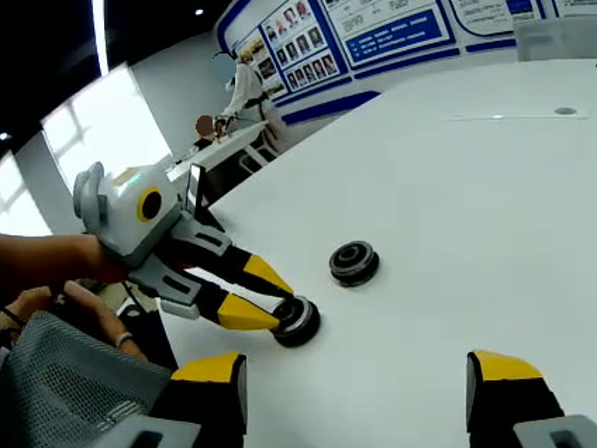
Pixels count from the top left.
What's the z-distance of pixel column 577, row 200 from the camera? I need it in m.
Pixel column 577, row 200 sits about 0.18 m away.

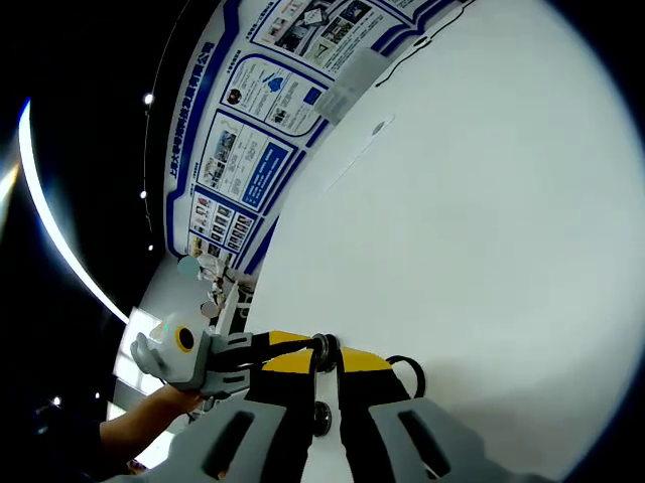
What's the z-distance of pixel column 321, row 347 from the camera? I need it in m.
Pixel column 321, row 347 sits about 0.20 m away.

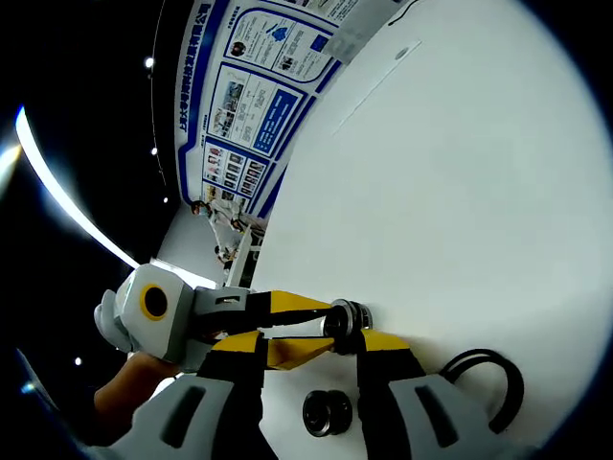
What's the z-distance of pixel column 394, row 182 from the camera? I need it in m.
Pixel column 394, row 182 sits about 0.17 m away.

